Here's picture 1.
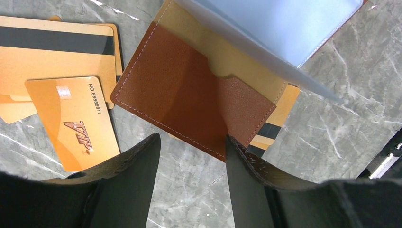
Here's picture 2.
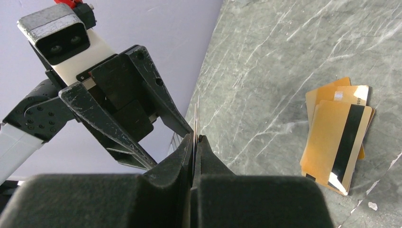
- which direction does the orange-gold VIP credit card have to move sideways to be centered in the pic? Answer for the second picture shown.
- Left.
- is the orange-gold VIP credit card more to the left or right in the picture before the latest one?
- Left.
